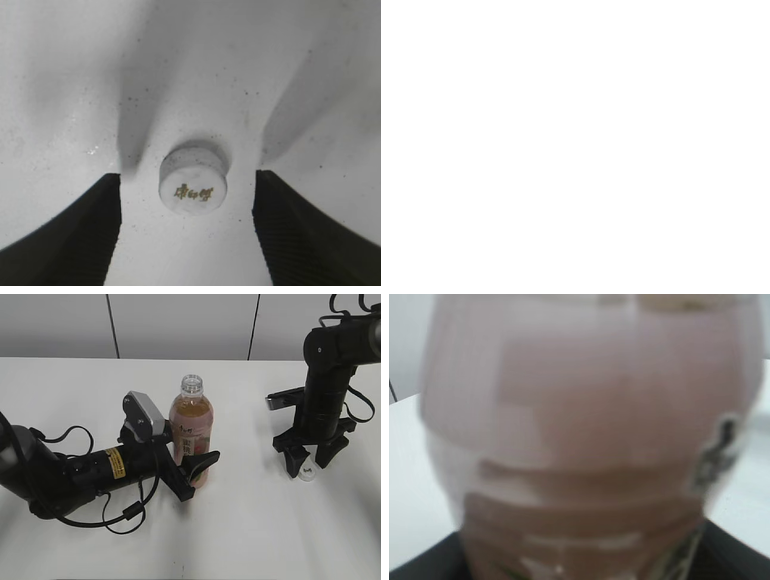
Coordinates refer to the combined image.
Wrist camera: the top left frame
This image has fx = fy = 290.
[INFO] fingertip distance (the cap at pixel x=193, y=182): 0.8 cm
